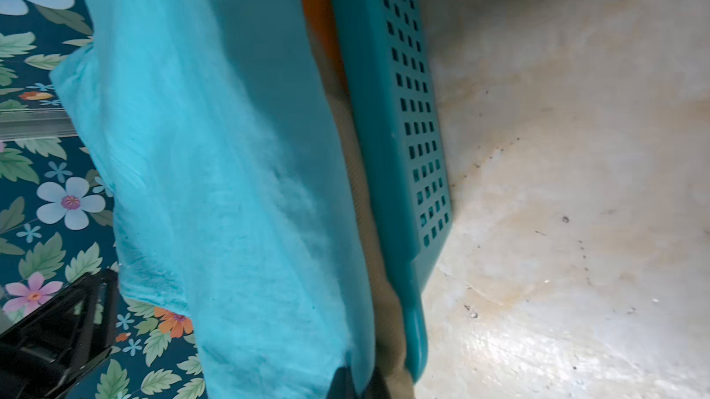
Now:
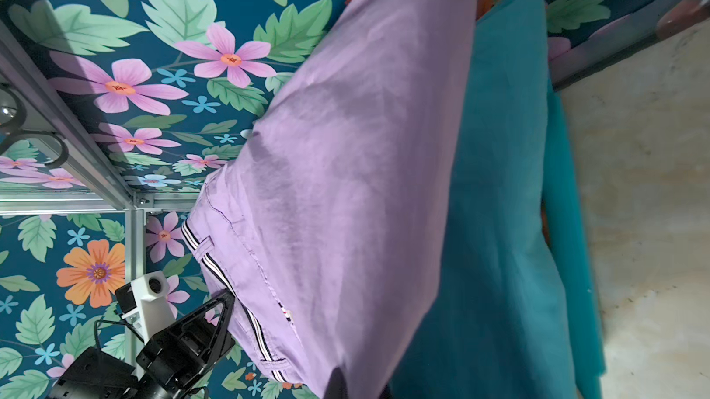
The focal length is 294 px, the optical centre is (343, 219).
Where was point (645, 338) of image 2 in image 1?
[490, 206]
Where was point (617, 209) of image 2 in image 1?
[465, 51]
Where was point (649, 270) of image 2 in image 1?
[496, 124]
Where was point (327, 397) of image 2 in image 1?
on the gripper
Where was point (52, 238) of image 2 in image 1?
out of view
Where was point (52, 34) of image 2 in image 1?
out of view
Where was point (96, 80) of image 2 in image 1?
out of view
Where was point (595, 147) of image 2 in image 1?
out of view
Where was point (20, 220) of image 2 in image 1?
out of view
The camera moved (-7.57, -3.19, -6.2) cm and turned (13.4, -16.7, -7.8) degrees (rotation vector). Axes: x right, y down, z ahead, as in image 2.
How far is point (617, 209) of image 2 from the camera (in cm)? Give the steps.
Match in image 1: (465, 51)
Lens distortion: small, but non-square pixels can throw off triangulation
Depth by eye ≈ 21.9 cm
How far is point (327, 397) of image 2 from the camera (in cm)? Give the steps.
Match in image 1: it moves with the camera, so can't triangulate
Depth by eye ≈ 7.7 cm
